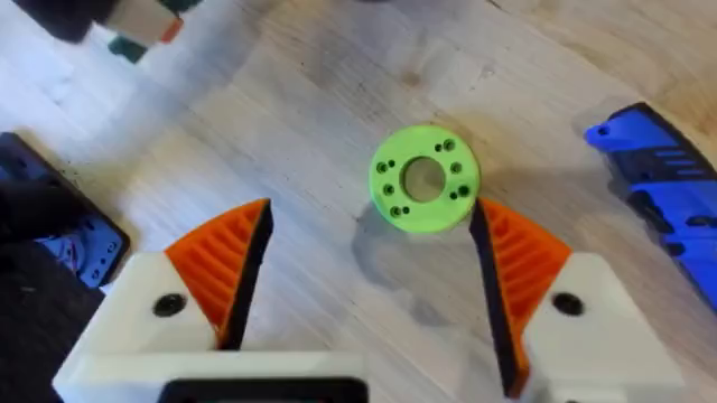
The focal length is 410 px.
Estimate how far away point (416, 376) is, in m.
0.360
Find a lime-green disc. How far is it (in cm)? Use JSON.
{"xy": [426, 180], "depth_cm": 34.4}
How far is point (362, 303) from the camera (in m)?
0.369
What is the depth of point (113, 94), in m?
0.429
